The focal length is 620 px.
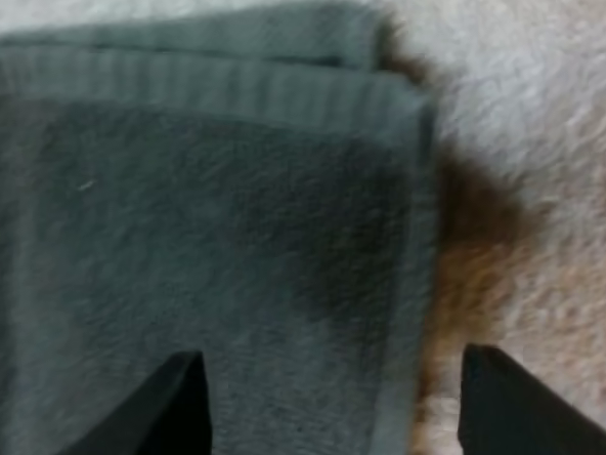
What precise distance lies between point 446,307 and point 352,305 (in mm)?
34

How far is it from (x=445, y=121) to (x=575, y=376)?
0.069 meters

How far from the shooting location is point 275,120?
0.139 metres

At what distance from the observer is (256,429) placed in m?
0.156

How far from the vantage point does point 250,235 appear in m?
0.147

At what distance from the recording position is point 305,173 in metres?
0.138

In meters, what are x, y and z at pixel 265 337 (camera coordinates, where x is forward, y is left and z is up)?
(0.151, 0.009, -0.027)

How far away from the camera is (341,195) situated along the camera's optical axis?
5.36 inches

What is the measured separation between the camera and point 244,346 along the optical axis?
154 mm

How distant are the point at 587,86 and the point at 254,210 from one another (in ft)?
0.260

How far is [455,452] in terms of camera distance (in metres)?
0.167

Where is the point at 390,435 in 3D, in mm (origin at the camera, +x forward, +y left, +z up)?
(166, -23, -56)

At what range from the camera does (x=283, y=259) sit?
0.475ft

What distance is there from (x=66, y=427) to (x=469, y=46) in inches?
7.46

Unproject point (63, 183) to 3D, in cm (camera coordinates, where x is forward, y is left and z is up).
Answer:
(17.0, 6.5, 1.2)

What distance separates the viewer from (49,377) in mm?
228

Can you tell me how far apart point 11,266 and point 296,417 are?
98mm

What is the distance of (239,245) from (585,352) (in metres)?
0.086
